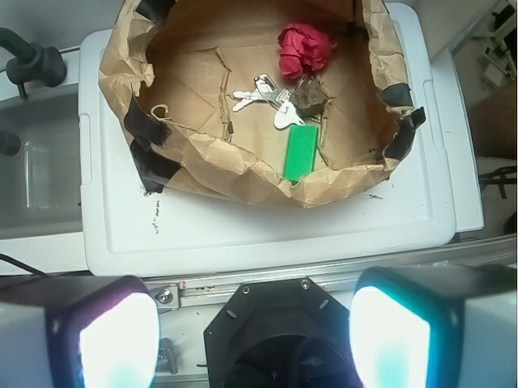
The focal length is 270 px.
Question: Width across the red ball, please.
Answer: To fit around the red ball, the fingers should spread 5.5 centimeters.

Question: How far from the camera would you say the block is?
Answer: The block has a depth from the camera of 27.7 centimeters.

